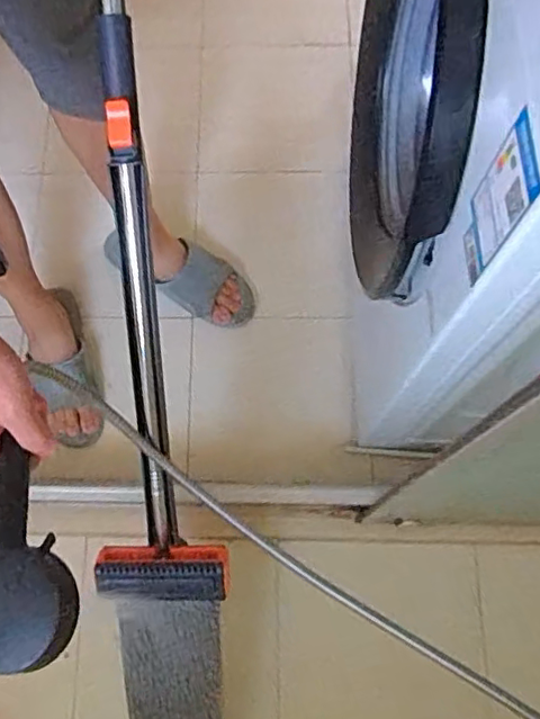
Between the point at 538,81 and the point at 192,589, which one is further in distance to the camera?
the point at 192,589

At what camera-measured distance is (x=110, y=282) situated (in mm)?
1147

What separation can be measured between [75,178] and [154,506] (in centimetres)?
69.0

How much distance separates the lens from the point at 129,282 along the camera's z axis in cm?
63.0

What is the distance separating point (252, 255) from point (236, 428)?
13.23 inches

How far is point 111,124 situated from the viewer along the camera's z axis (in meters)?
0.58

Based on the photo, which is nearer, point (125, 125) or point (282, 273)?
point (125, 125)

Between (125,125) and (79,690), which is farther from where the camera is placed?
(79,690)

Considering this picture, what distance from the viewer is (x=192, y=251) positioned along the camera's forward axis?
44.91 inches

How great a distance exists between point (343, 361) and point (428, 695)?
1.743 ft

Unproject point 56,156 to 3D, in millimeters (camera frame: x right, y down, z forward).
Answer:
(-396, -370, 1177)

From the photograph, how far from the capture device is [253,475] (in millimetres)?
1035

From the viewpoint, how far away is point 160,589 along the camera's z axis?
2.300 ft

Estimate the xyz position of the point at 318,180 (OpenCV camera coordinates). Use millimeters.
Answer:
(89, -345, 1290)

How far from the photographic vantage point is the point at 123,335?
44.92 inches

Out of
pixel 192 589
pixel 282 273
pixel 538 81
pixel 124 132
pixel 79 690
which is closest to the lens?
pixel 538 81

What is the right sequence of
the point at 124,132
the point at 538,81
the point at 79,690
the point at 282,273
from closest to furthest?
the point at 538,81 < the point at 124,132 < the point at 79,690 < the point at 282,273

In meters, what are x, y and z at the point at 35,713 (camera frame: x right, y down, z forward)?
(-0.347, 0.523, 0.902)

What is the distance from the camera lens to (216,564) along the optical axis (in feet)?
2.34

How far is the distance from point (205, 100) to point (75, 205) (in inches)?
14.81

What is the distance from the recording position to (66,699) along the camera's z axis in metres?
0.91

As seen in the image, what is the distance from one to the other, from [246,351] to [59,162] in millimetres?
492

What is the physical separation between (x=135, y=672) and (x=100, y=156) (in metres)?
0.70
